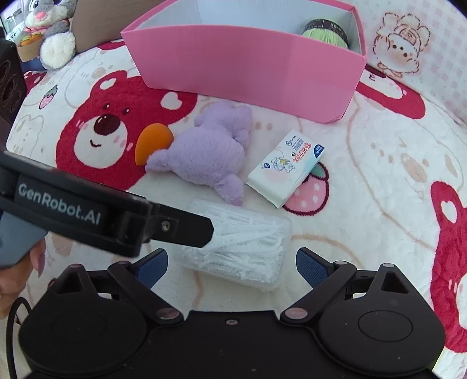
**Question:** Compared with the tissue pack, does the green yarn ball have more room between it and the photo's bottom edge?
**Answer:** yes

**Question:** After rotating the image 360 degrees, does the green yarn ball appear to the left of the purple plush toy?
**Answer:** no

**Question:** Suppose the purple plush toy got nudged directly away from the tissue pack. Would it move to the right or left in the image?
**Answer:** left

**Question:** Would sliding the green yarn ball leftward in the image start closing the horizontal gap to the orange teardrop sponge?
**Answer:** yes

**Question:** To make the orange teardrop sponge bump the tissue pack by a sideways shove, should the shove go leftward or rightward, as the camera sees it?
**Answer:** rightward

